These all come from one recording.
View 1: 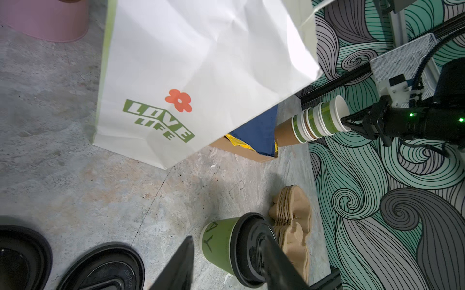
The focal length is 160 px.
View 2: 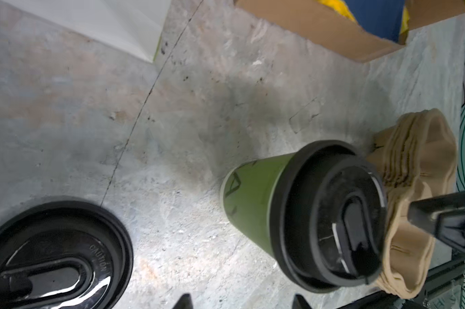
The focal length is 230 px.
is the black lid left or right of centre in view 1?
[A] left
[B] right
[A]
